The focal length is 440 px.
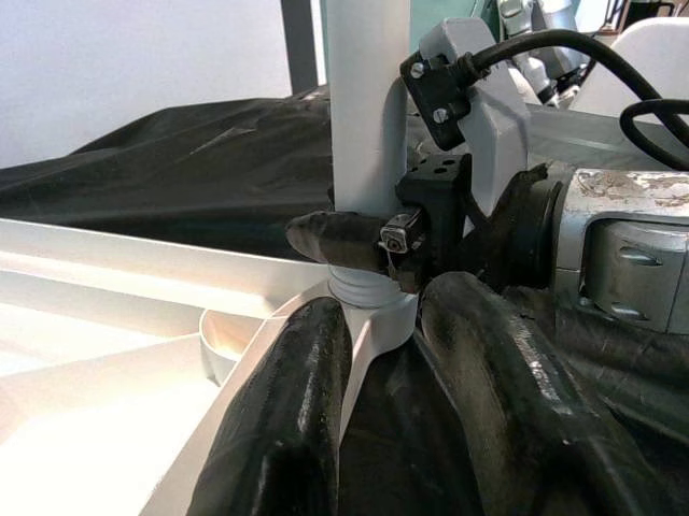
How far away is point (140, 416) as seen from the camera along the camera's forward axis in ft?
0.69

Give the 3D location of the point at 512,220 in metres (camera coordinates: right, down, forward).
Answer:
(0.066, -0.015, 0.180)

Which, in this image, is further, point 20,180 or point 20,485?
point 20,180

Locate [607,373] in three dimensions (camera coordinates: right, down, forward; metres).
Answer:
(0.136, 0.062, 0.233)

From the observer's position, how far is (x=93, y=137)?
549 mm

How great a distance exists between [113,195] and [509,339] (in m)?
0.41

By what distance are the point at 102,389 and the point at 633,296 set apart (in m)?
0.24

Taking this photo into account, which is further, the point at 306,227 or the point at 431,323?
the point at 306,227

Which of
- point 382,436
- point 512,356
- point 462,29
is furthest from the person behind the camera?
point 382,436

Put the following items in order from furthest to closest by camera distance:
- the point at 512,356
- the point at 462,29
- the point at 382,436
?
the point at 382,436
the point at 462,29
the point at 512,356

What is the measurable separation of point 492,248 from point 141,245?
0.21 metres

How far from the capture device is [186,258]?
0.26 metres

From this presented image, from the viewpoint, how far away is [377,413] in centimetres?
21.9

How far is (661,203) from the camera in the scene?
15.3 centimetres

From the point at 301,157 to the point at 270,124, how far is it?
0.336 feet

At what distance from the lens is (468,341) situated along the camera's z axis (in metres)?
0.07

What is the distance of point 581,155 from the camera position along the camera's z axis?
1.572 feet

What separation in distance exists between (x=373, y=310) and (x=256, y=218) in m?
0.16

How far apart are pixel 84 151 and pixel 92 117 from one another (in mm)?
49

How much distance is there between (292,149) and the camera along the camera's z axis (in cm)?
45.7

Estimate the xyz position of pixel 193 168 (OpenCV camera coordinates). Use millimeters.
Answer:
(-156, -88, 426)

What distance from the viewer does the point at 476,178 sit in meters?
0.17

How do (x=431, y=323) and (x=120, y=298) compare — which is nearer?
(x=431, y=323)
